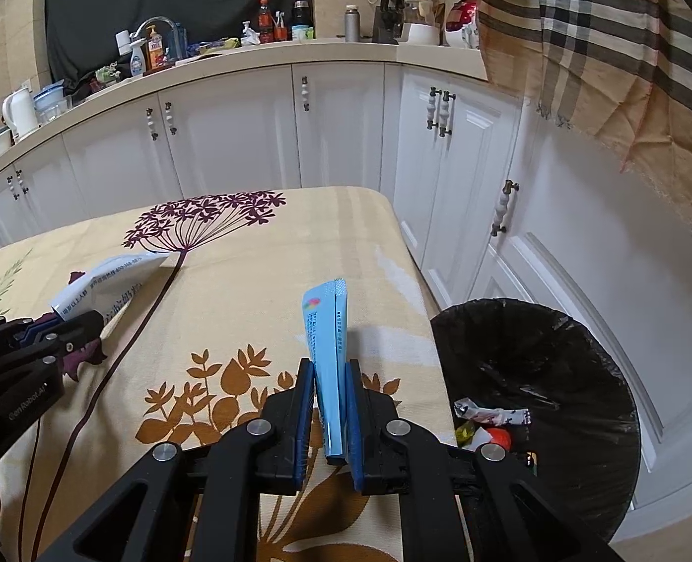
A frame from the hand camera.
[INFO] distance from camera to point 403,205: 1075 mm.
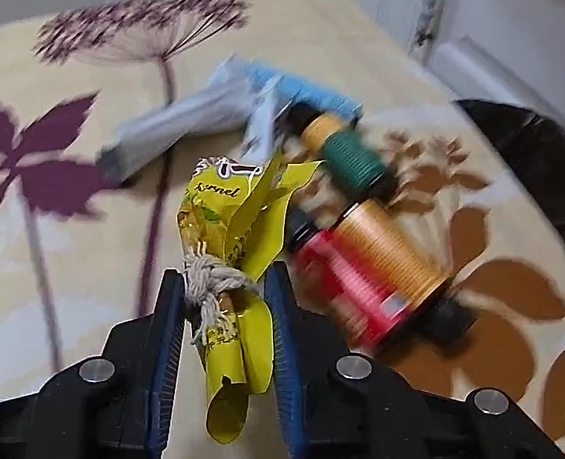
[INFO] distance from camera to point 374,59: 302 mm.
